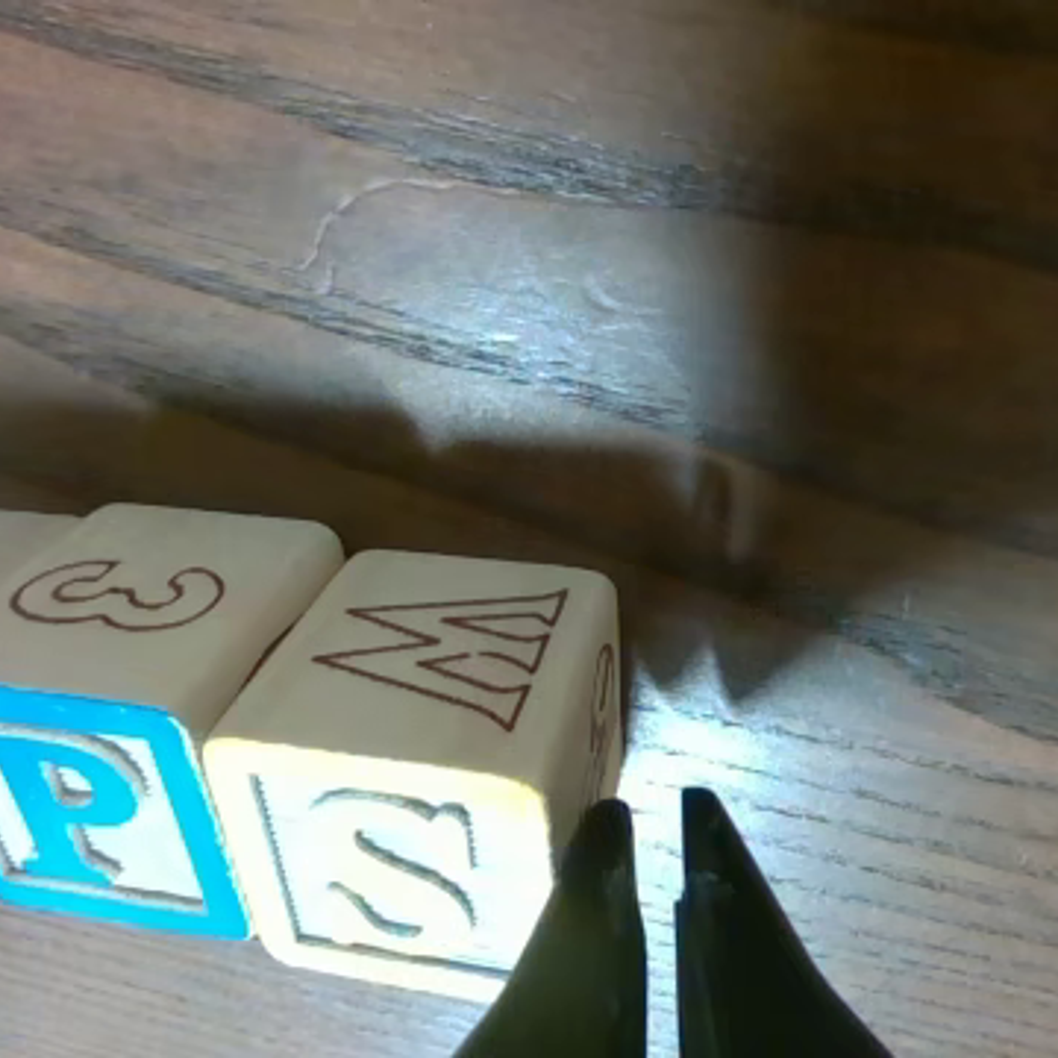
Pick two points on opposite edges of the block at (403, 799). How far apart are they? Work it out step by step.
Actual size ≈ 4.1 cm
Opposite edges: (372, 977), (447, 560)
Apparent size = √((447 - 372)² + (977 - 560)²) = 424 px
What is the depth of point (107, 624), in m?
0.089
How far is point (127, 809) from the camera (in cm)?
8.7
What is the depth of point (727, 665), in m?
0.102
